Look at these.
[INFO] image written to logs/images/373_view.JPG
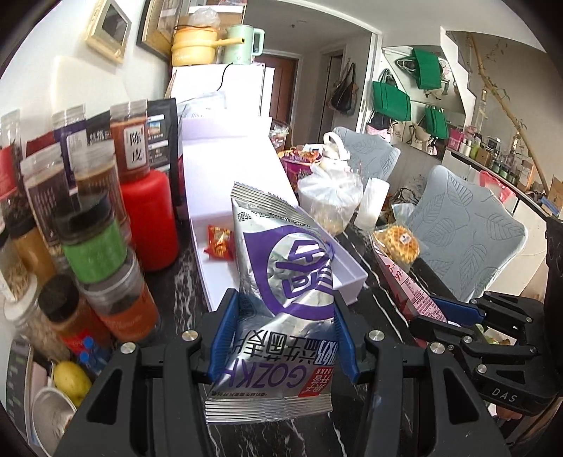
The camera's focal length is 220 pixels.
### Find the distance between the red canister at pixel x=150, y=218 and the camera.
273 millimetres

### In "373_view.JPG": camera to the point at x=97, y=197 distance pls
143 millimetres

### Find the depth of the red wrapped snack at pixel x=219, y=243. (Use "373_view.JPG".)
358 millimetres

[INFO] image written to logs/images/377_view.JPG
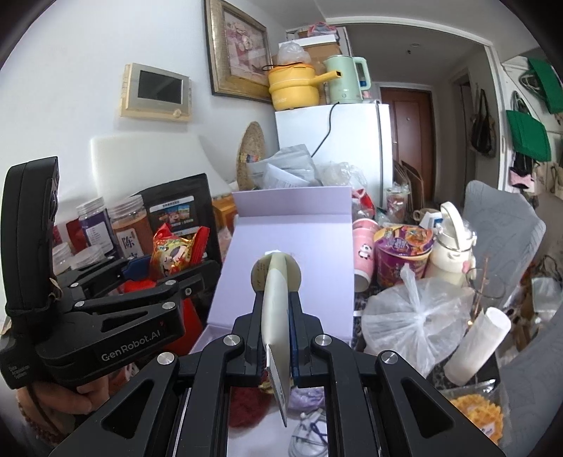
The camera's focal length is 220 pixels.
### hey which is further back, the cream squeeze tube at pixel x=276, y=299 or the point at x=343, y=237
The point at x=343, y=237

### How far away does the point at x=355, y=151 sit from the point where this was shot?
808 millimetres

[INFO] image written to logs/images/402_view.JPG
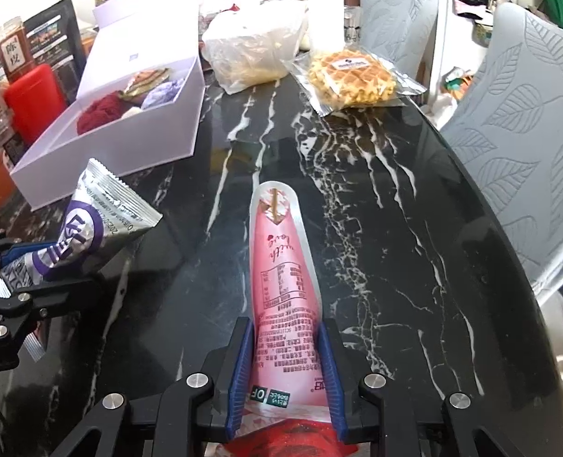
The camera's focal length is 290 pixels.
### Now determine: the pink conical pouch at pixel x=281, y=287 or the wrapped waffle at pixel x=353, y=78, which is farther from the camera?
The wrapped waffle

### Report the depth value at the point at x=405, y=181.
204 millimetres

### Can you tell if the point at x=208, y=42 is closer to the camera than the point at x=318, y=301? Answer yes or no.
No

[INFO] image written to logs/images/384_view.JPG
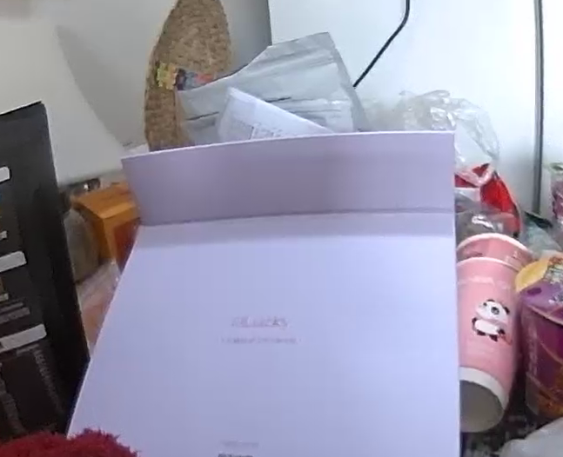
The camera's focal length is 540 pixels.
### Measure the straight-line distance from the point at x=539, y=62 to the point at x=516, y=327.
581 millimetres

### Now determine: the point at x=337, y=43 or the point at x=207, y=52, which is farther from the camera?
The point at x=337, y=43

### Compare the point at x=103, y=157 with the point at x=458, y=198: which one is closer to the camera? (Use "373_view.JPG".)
The point at x=103, y=157

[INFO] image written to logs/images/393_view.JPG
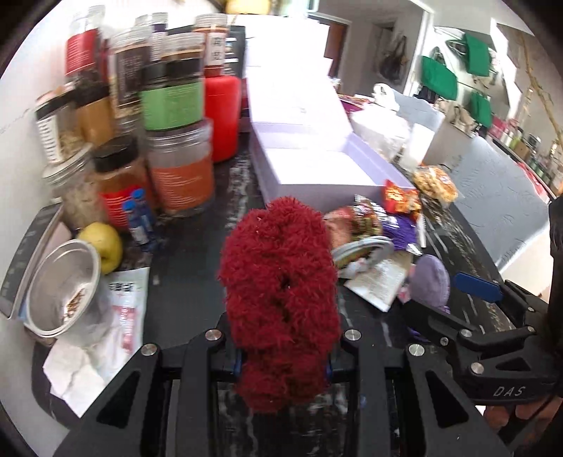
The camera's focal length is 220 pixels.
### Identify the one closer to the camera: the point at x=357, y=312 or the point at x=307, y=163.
The point at x=357, y=312

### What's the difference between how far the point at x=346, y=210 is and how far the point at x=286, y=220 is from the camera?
129 millimetres

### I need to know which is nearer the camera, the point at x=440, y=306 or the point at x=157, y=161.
The point at x=440, y=306

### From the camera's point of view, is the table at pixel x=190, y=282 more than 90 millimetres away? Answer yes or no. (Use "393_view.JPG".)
Yes

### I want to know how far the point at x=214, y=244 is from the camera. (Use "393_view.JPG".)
235 millimetres

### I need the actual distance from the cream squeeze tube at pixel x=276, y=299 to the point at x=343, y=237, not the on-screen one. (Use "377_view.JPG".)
280 millimetres

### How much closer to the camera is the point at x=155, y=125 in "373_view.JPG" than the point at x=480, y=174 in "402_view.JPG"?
83 millimetres

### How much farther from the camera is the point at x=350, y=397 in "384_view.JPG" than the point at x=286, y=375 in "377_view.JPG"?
181 millimetres

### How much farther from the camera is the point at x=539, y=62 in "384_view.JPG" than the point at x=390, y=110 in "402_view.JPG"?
482 millimetres

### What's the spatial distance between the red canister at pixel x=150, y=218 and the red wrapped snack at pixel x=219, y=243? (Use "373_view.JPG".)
127 millimetres

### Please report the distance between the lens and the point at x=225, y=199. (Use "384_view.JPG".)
367 millimetres

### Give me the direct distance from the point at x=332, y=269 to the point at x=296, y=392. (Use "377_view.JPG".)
187 millimetres

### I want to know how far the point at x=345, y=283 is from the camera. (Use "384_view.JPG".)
310 millimetres

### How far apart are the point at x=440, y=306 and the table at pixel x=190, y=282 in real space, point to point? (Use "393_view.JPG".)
248 millimetres

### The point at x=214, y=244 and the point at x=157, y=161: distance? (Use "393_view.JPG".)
115 millimetres

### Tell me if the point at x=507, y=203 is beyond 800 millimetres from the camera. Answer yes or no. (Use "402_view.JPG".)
No

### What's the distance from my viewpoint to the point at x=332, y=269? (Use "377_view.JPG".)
323 millimetres

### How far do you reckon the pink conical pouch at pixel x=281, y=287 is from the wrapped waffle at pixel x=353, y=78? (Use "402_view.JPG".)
222 millimetres

